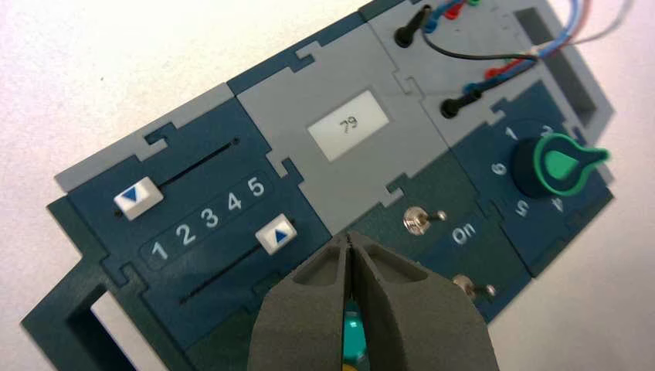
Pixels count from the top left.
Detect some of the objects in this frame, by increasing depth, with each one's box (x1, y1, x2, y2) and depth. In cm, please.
blue gray task board: [22, 0, 613, 370]; 17.9 cm
black cable plug: [394, 5, 432, 48]; 21.7 cm
black cable plug: [440, 89, 483, 119]; 22.2 cm

